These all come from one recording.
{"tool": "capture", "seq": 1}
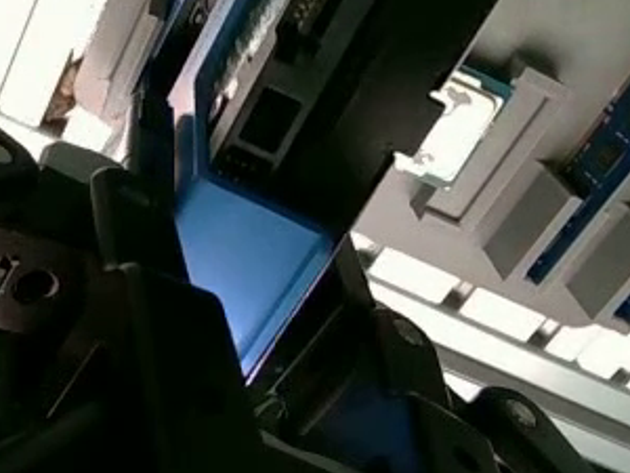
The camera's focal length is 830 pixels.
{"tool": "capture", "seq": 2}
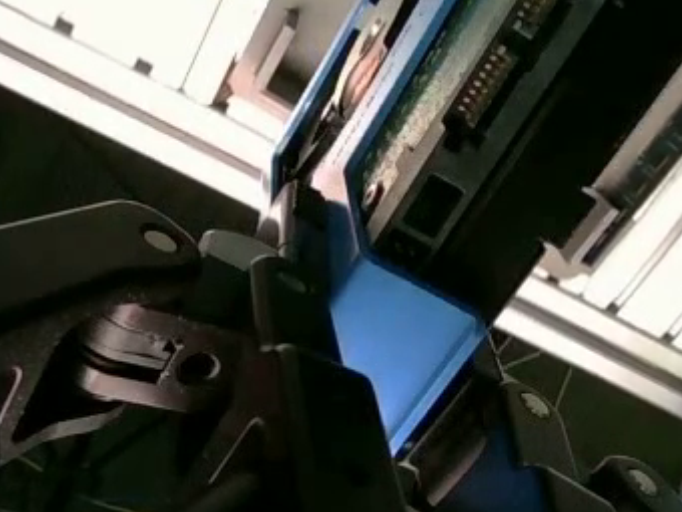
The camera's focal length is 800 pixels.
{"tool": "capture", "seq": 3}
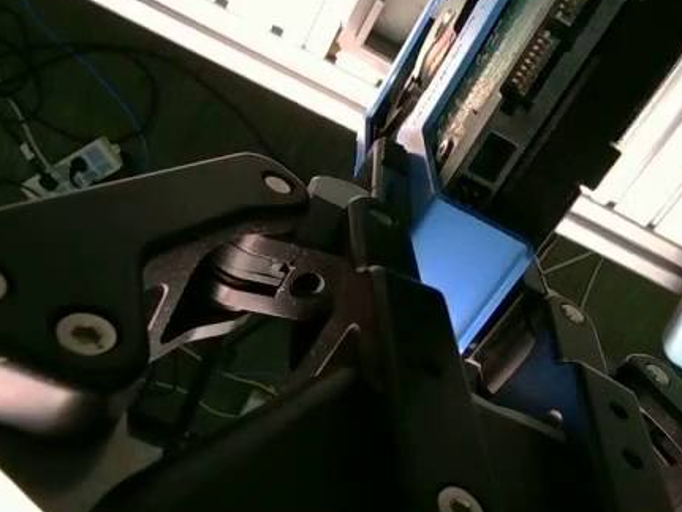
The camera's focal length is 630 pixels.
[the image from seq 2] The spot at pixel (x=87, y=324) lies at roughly 4.0 inches from the camera.
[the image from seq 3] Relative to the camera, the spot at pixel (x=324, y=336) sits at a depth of 4.0 inches.
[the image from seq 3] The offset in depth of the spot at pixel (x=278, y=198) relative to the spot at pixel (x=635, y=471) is 1.0 inches.
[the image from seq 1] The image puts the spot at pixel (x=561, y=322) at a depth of 12.8 inches.
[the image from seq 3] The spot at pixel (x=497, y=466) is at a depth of 3.2 inches.
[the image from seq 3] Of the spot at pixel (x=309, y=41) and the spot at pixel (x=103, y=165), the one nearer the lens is the spot at pixel (x=309, y=41).
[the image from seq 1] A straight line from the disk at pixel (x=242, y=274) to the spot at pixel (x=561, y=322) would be 8.9 inches long.
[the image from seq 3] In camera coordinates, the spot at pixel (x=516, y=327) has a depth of 5.0 inches.
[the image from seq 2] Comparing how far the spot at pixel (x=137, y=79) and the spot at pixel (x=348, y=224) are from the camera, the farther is the spot at pixel (x=137, y=79).
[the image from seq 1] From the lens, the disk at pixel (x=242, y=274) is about 4.8 inches away.
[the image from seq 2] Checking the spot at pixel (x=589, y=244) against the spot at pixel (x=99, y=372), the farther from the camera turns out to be the spot at pixel (x=589, y=244).
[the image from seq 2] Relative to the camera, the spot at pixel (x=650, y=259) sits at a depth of 16.9 inches.
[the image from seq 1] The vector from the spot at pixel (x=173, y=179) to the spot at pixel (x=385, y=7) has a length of 1.6 inches.
